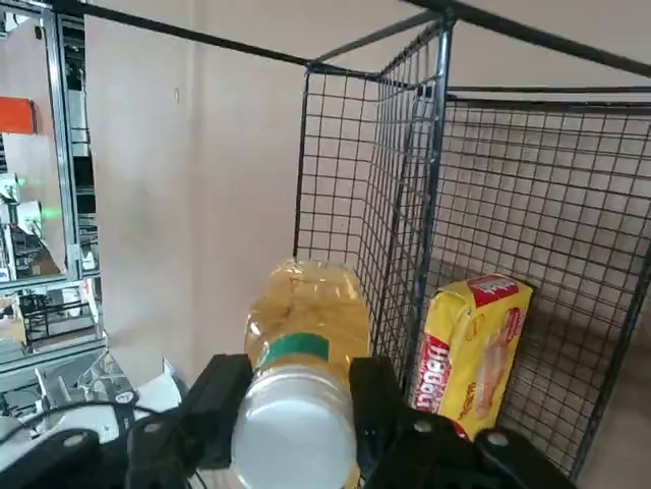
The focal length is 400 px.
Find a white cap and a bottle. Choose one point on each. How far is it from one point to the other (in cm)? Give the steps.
White cap: at (295, 428), depth ≈ 10.8 cm
Bottle: at (288, 453), depth ≈ 11.0 cm
Difference in the image plane ≈ 0.8 cm
Depth difference = 11.0 − 10.8 = 0.2 cm
Total distance = √(difference in the image plane² + depth difference²) = √(0.8² + 0.2²) = 0.8 cm
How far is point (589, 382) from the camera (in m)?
0.299
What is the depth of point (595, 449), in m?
0.302
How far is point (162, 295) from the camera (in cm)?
96.3
